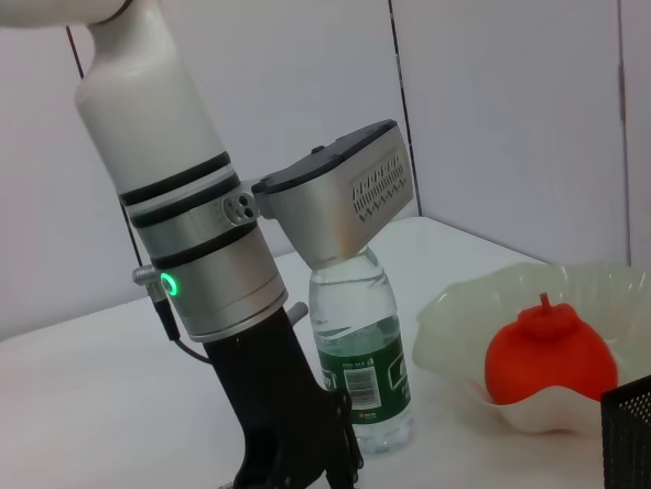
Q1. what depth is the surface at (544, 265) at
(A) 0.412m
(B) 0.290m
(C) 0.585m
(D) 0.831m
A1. C

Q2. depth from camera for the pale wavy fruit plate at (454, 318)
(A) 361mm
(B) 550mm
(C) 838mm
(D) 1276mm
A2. B

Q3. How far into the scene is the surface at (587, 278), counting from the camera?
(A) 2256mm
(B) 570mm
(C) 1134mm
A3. B

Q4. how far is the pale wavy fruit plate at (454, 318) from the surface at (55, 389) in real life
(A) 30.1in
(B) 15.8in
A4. B

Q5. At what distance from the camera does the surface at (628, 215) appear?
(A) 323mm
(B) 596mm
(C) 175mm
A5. B

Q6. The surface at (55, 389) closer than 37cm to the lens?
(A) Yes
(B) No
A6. B

